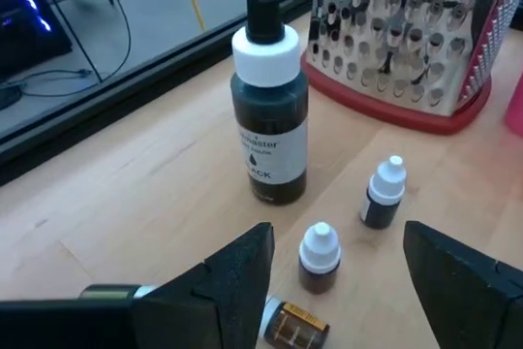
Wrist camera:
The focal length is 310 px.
Suppose the picture is drawn on a screen starting at its bottom row. Which shows up first, the white cap at <320, 257> or the white collar? Answer: The white cap
For a loop over y counting up from 0 in top-left-origin pixel coordinates, which is reached first, the white cap at <320, 257> or the white collar? Answer: The white collar
